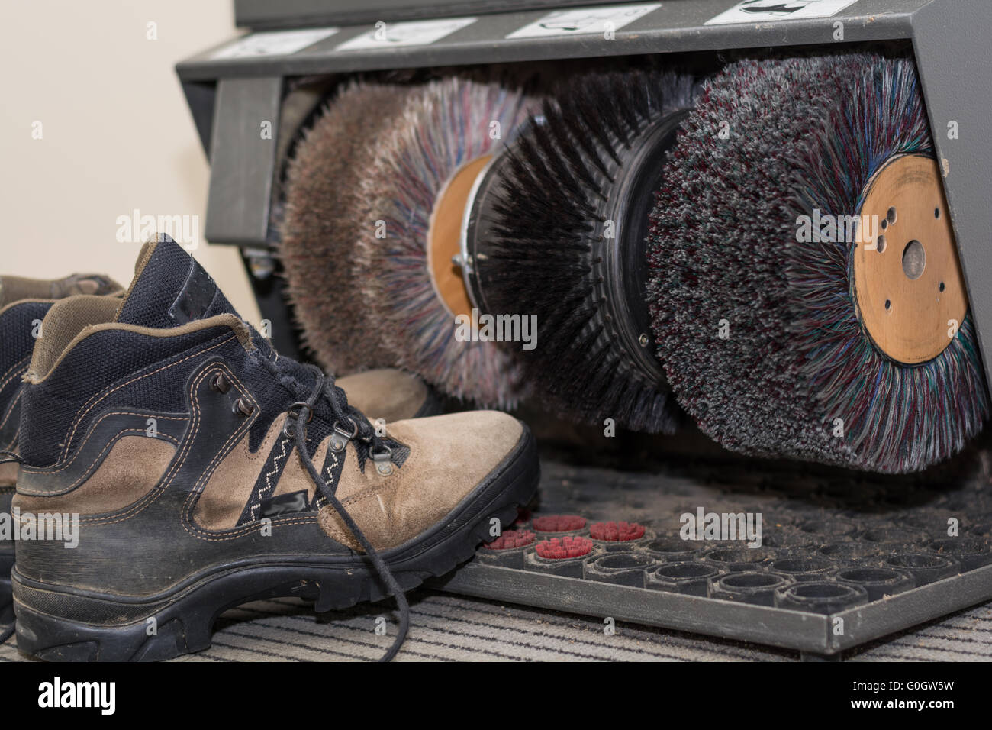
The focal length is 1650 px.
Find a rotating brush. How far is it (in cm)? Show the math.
Pixel: (581, 243)
Endpoints: (575, 419), (587, 76)
Apparent size = √((587 - 575)² + (419 - 76)²) = 343 px
True size ≈ 20.7 cm
Depth = focal length × true size / apparent size = 1650 × 20.7 / 343 = 99.6 cm
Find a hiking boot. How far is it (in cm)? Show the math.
Pixel: (227, 476)
Endpoints: (24, 461), (528, 496)
Apparent size = √((528 - 24)² + (496 - 461)²) = 505 px
True size ≈ 27.0 cm
Depth = focal length × true size / apparent size = 1650 × 27.0 / 505 = 88.2 cm
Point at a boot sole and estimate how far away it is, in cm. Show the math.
Pixel: (266, 582)
Endpoints: (20, 650), (536, 491)
Apparent size = √((536 - 20)² + (650 - 491)²) = 540 px
True size ≈ 29.4 cm
Depth = focal length × true size / apparent size = 1650 × 29.4 / 540 = 89.8 cm
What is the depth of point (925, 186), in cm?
92.6
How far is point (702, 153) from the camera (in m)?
0.901
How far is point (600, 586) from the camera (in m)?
0.891
